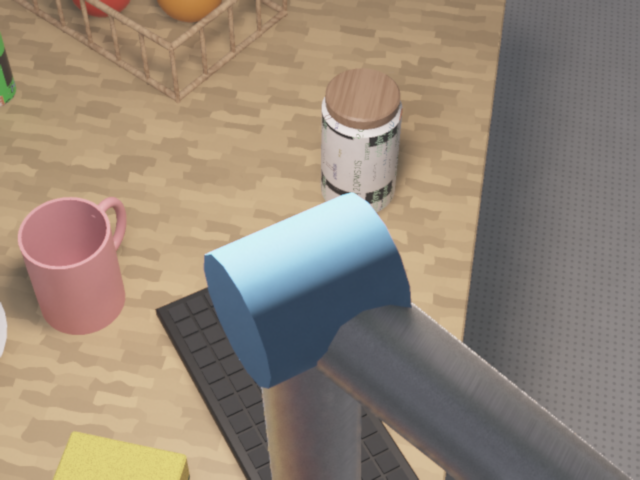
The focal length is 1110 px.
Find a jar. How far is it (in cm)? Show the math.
Location: (360, 136)
Endpoints: (321, 135), (398, 143)
Size in the image = sqrt((398 - 321)^2 + (143 - 135)^2) = 77 px
Real size ≈ 7.6 cm
Distance = focal length * real size / size in the image = 1110 * 7.6 / 77 = 109.6 cm
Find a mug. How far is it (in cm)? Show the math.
Location: (71, 241)
Endpoints: (72, 197), (72, 334)
Size in the image = 334 - 197 = 137 px
Real size ≈ 13.2 cm
Distance = focal length * real size / size in the image = 1110 * 13.2 / 137 = 106.9 cm
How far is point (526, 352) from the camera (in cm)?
178.3
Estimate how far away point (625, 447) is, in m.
1.681
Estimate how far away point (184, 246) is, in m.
1.124
